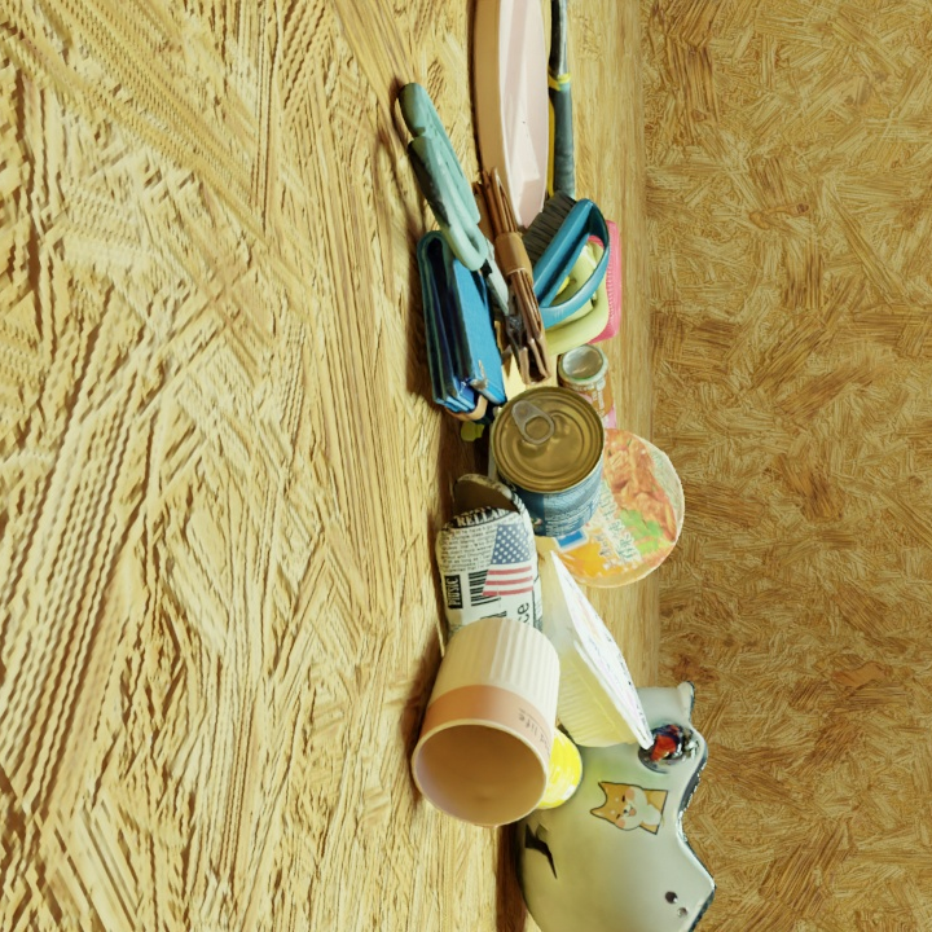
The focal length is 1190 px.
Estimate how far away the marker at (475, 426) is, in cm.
89.1
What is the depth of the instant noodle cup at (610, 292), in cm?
139.0
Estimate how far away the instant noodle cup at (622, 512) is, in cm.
116.2
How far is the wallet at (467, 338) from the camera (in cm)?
76.6
